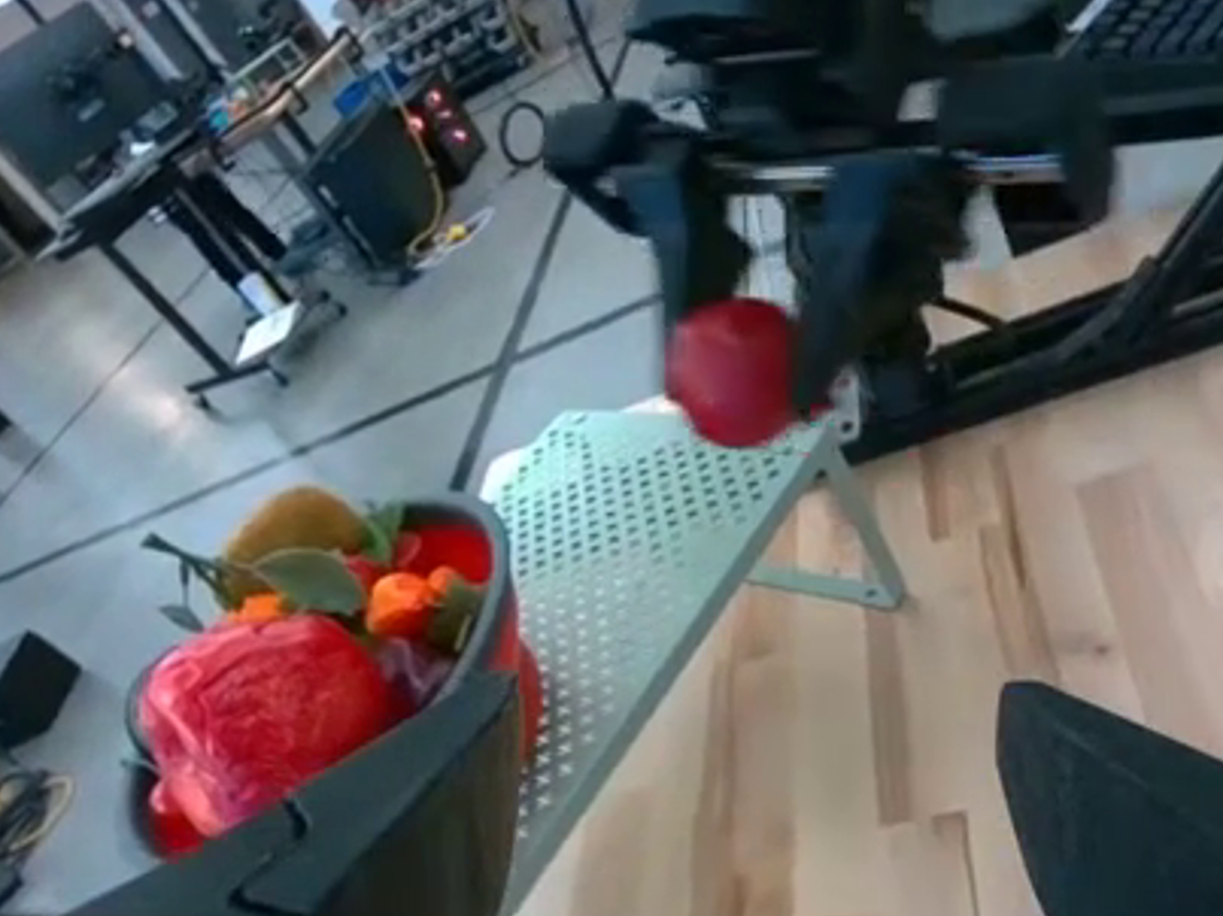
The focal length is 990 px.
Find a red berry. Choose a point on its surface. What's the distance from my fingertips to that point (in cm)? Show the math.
Where the fingertips would meet: pixel (764, 717), depth ≈ 11.0 cm
Red berry: pixel (729, 359), depth ≈ 30.1 cm
Forward = object depth − fingertip depth = 30.1 − 11.0 = 19.1 cm
Right of the fingertips ≈ 0.7 cm
Down from the fingertips ≈ -7.6 cm
Distance = √(forward² + right² + down²) = √(19.1² + 0.7² + (-7.6)²) = 20.6 cm
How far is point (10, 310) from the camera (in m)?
5.372
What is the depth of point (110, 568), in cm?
371.2
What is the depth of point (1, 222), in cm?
513.6
